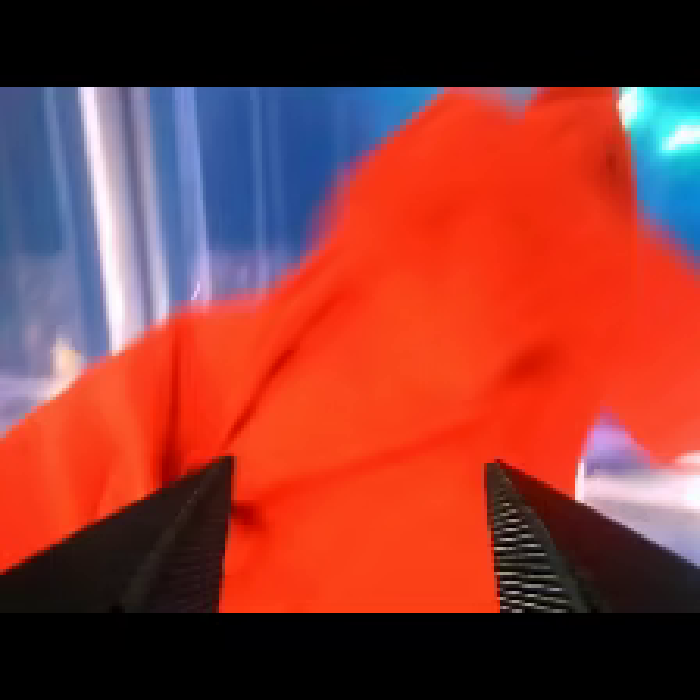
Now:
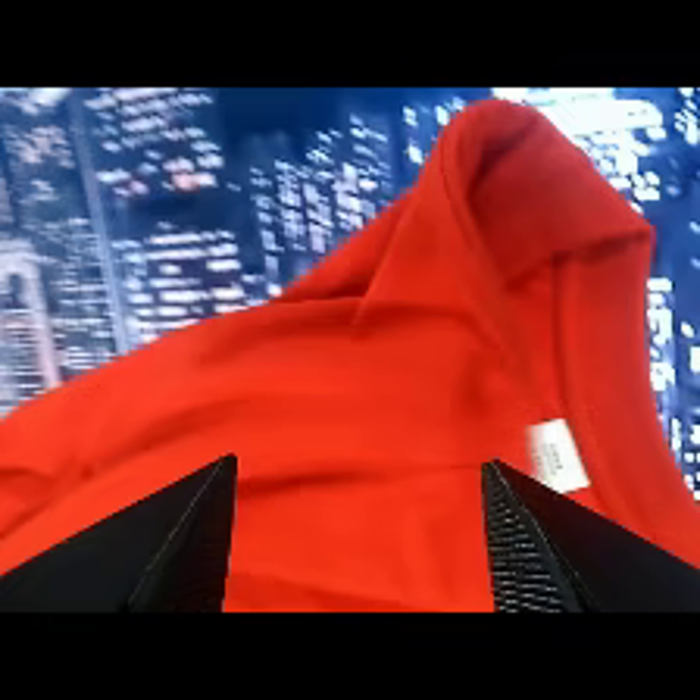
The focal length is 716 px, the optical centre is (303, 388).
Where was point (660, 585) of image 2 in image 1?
on the gripper
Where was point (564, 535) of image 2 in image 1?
on the gripper
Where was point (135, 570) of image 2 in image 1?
on the gripper
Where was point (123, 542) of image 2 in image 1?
on the gripper
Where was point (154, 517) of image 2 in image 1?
on the gripper
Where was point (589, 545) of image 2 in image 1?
on the gripper
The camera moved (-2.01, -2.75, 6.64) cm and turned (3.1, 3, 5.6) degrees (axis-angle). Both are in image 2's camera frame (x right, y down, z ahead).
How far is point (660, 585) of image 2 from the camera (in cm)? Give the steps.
Same point in image 1: it moves with the camera, so can't triangulate
Estimated depth ≈ 11.2 cm
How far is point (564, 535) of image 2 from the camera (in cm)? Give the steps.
Same point in image 1: it moves with the camera, so can't triangulate
Estimated depth ≈ 13.8 cm
